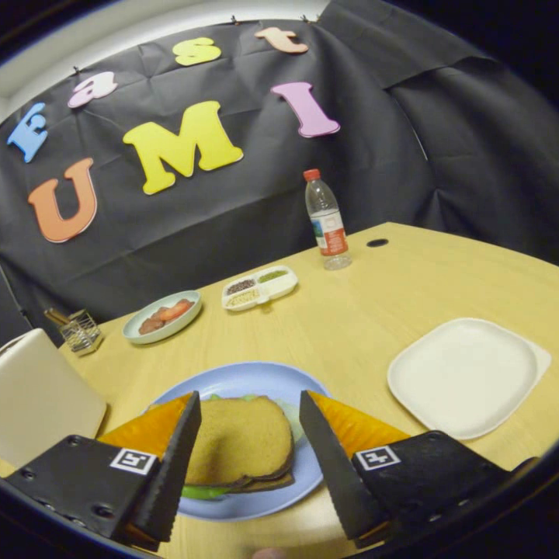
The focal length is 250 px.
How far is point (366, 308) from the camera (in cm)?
34.3
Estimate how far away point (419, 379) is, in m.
0.18
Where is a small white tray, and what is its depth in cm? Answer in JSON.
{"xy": [447, 397], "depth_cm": 14.1}
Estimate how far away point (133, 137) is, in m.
0.66
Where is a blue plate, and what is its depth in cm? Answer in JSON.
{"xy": [275, 381], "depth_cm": 23.8}
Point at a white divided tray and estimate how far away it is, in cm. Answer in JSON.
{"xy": [261, 292], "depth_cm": 51.0}
